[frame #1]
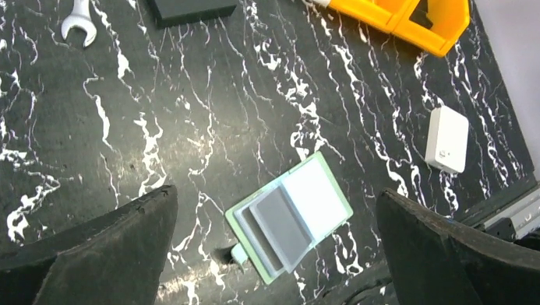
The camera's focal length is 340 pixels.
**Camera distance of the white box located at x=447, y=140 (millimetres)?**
558 mm

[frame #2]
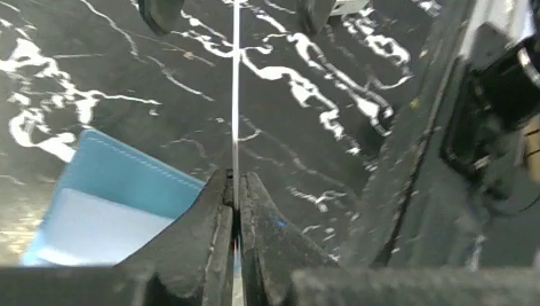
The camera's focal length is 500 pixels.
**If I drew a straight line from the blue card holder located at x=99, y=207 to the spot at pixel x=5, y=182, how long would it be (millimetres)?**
64 mm

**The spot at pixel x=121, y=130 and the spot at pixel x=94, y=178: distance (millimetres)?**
77 mm

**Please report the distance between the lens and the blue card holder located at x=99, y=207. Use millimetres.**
246 mm

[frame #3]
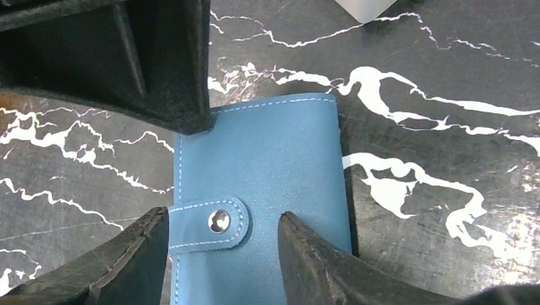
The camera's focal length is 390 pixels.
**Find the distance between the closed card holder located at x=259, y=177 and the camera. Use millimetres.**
158 mm

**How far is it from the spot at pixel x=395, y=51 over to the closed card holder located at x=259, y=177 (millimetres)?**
84 mm

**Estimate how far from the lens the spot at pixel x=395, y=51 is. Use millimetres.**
181 mm

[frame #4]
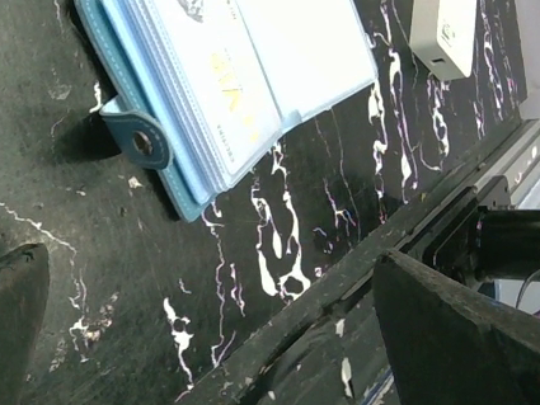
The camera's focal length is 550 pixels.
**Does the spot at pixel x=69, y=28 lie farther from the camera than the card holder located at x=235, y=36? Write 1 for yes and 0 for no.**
0

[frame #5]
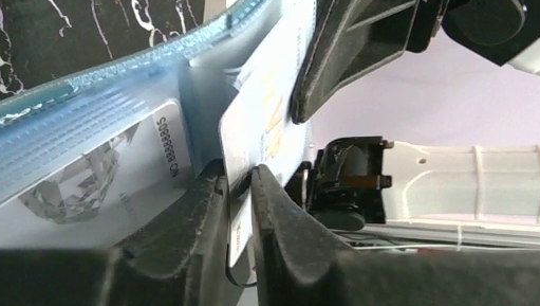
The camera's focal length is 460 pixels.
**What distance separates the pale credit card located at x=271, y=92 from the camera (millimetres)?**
136 mm

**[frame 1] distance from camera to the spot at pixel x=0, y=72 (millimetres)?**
340 mm

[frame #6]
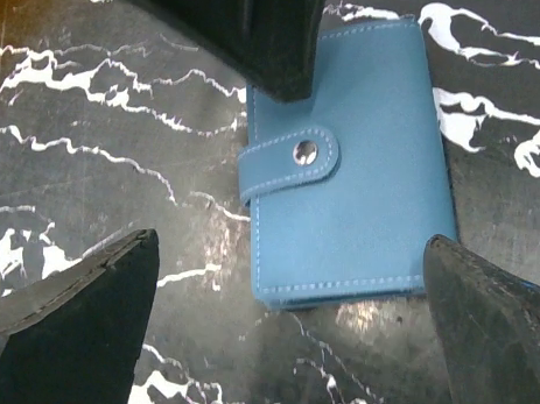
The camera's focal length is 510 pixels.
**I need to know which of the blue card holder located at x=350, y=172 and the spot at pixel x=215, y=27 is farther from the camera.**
the blue card holder located at x=350, y=172

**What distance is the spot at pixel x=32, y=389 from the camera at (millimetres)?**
82 mm

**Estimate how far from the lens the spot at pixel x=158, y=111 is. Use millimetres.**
250 mm

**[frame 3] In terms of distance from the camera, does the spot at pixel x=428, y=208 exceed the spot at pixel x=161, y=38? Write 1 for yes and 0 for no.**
1

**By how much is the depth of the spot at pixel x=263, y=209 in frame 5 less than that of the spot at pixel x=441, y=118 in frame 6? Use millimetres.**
96 mm

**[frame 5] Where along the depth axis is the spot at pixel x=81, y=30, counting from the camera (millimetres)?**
247 mm

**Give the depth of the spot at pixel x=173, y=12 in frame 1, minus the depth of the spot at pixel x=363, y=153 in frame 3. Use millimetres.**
224 mm

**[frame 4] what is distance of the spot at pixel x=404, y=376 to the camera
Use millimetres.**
130 mm

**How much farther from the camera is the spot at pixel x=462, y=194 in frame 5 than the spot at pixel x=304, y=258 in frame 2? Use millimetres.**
343 mm

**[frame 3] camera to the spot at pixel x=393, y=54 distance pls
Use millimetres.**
180 mm

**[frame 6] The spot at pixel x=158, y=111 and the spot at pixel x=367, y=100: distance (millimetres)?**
110 mm

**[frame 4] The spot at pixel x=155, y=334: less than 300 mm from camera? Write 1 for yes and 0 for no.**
1

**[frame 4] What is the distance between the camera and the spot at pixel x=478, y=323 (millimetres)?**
96 mm

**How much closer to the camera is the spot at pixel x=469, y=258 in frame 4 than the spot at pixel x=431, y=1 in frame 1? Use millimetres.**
117 mm

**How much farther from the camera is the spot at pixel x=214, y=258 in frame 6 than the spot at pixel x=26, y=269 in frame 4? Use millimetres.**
93 mm

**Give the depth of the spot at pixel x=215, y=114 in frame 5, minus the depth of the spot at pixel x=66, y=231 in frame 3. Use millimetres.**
-89 mm

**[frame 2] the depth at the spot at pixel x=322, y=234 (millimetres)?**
340 mm

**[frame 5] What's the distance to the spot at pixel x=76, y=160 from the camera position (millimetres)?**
105 mm

